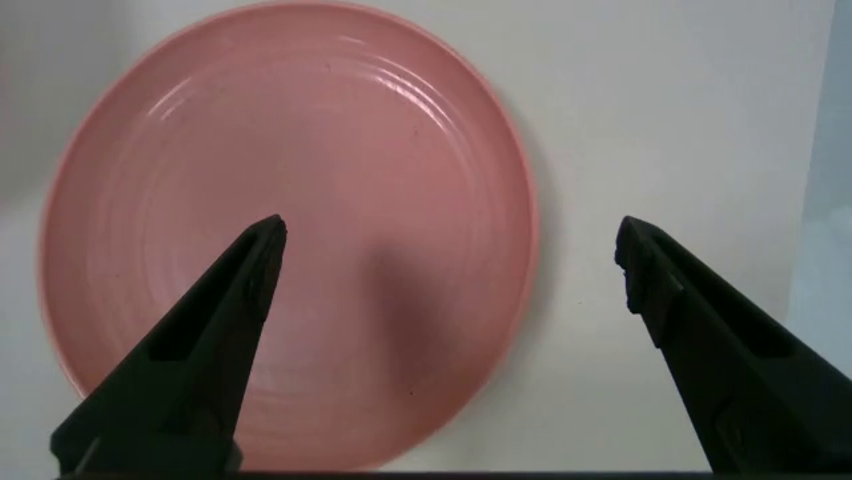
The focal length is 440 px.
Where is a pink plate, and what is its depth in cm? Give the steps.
Pixel: (302, 112)
Edge pixels: (78, 132), (516, 331)
Span in pixels = sqrt((516 - 78)^2 + (331 - 132)^2) = 481 px
True span ≈ 17.2 cm
Distance from the camera = focal length * true span / span in pixels = 440 * 17.2 / 481 = 15.7 cm
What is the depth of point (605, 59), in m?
0.167
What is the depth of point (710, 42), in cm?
16.7
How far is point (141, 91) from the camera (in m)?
0.166
